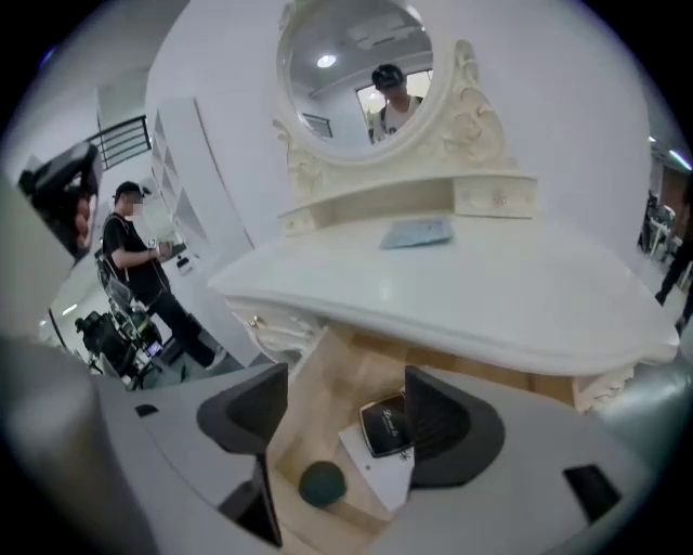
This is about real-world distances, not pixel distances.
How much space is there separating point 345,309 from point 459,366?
19.0 cm

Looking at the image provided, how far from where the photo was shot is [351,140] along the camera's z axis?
0.389 metres

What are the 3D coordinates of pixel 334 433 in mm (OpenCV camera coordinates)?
(-13, 196, 171)

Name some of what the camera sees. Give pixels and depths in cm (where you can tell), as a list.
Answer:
- black makeup compact (386, 425): 15.2 cm
- dark round ball (321, 485)
- wooden drawer (314, 407): 19.7 cm
- white box (374, 466)
- person (136, 261)
- oval mirror (362, 65)

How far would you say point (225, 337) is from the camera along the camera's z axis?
0.929 metres

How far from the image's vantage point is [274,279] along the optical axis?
0.277m

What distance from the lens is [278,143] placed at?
46.1 centimetres

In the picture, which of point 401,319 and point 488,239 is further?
point 488,239

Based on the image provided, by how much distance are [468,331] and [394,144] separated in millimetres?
456

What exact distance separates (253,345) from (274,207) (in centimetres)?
96.4

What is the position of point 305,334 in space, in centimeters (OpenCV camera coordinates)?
(-7.4, 9.9, 30.8)

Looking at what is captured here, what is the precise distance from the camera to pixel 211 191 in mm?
784

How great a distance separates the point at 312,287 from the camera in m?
0.213

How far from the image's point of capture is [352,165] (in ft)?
1.373

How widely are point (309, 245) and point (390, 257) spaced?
23.1 cm

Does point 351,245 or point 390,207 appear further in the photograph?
point 390,207

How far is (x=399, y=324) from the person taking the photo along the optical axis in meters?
0.130

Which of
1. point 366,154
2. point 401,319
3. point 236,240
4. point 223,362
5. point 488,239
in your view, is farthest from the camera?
point 223,362
